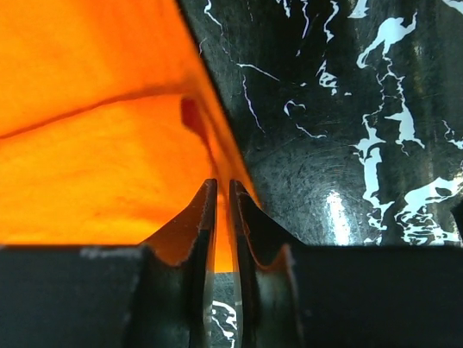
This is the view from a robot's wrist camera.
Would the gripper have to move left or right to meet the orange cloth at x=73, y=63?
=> left
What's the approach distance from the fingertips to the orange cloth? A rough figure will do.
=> approx. 30 millimeters
